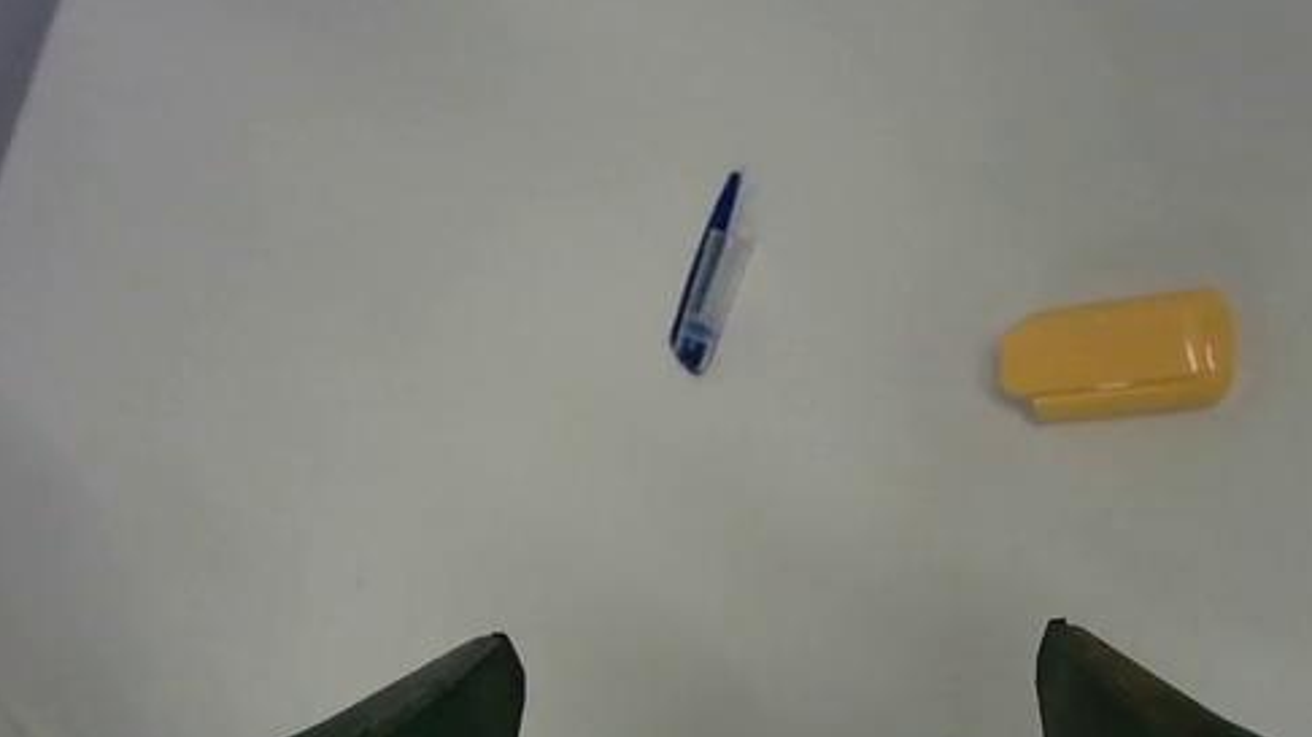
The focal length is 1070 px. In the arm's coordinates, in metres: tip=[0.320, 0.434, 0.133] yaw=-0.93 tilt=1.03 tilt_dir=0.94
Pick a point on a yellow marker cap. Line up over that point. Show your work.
Yellow marker cap: pixel (1148, 352)
Going straight down, the gripper lands at: (993, 634)
Gap right in the image ≈ 0.039 m
Gap up in the image ≈ 0.054 m
Image right, in the arm's axes = (cos(yaw), sin(yaw)) = (cos(-0.93), sin(-0.93)) = (0.598, -0.802)
Image up, in the arm's axes = (-sin(yaw), cos(yaw)) = (0.802, 0.598)
Move = gap right × image right + gap up × image up = 0.039 × (0.598, -0.802) + 0.054 × (0.802, 0.598) = (0.067, 0.001) m
Target = tip + move = (0.320, 0.434) + (0.067, 0.001) = (0.387, 0.435) m
Distance to move = √(0.067² + 0.001²) = 0.067 m
Already lined up (within 0.02 m)? 0.067 ≥ 0.02, so no
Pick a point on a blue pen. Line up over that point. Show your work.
Blue pen: pixel (711, 284)
Going straight down, the gripper lands at: (993, 634)
Gap right in the image ≈ -0.068 m
Gap up in the image ≈ 0.087 m
Image right, in the arm's axes = (cos(yaw), sin(yaw)) = (cos(-0.93), sin(-0.93)) = (0.598, -0.802)
Image up, in the arm's axes = (-sin(yaw), cos(yaw)) = (0.802, 0.598)
Move = gap right × image right + gap up × image up = -0.068 × (0.598, -0.802) + 0.087 × (0.802, 0.598) = (0.029, 0.107) m
Target = tip + move = (0.320, 0.434) + (0.029, 0.107) = (0.349, 0.541) m
Distance to move = √(0.029² + 0.107²) = 0.111 m
Already lined up (within 0.02 m)? 0.111 ≥ 0.02, so no
